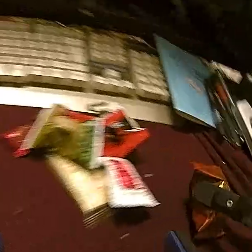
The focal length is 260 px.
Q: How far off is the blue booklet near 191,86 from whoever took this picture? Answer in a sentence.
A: The camera's distance to the blue booklet near 191,86 comes out to 390 millimetres.
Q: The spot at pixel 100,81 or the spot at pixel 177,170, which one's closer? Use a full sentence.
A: The nearer to the camera, of the spot at pixel 177,170 and the spot at pixel 100,81, is the spot at pixel 177,170.
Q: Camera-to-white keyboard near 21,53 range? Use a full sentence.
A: The scene depth at the white keyboard near 21,53 is 307 millimetres.
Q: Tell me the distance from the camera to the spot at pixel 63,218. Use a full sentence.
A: The spot at pixel 63,218 has a depth from the camera of 189 millimetres.
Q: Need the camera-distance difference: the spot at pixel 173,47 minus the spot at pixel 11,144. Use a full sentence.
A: The additional distance from the camera to the spot at pixel 173,47, beyond the spot at pixel 11,144, is 207 millimetres.
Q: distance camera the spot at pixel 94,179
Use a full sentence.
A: From the lens, the spot at pixel 94,179 is about 218 millimetres away.
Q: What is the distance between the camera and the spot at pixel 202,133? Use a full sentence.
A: The distance from the camera to the spot at pixel 202,133 is 350 millimetres.
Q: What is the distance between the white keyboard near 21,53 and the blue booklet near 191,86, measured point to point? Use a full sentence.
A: The vector from the white keyboard near 21,53 to the blue booklet near 191,86 has a length of 251 millimetres.
